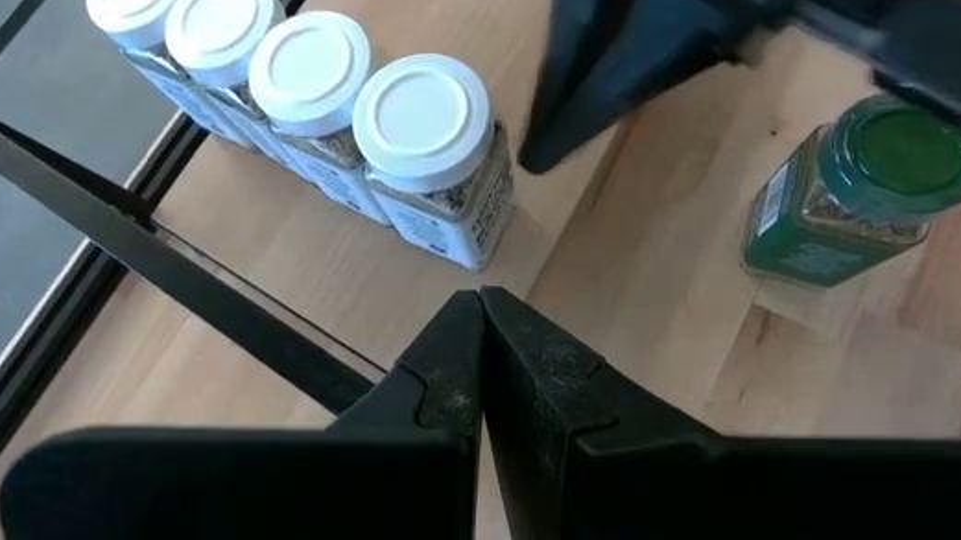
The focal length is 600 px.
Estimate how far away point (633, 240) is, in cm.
31.2
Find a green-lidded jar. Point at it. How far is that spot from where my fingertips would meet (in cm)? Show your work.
Where the fingertips would meet: pixel (472, 317), depth ≈ 11.0 cm
Green-lidded jar: pixel (886, 164), depth ≈ 19.7 cm
Ahead = object depth − fingertip depth = 19.7 − 11.0 = 8.7 cm
Right of the fingertips ≈ 14.6 cm
Down from the fingertips ≈ -3.5 cm
Straight-line distance = √(ahead² + right² + down²) = √(8.7² + 14.6² + (-3.5)²) = 17.4 cm
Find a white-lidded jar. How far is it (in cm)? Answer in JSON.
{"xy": [432, 135], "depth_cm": 18.4}
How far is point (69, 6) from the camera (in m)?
1.648
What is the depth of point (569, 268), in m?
0.314
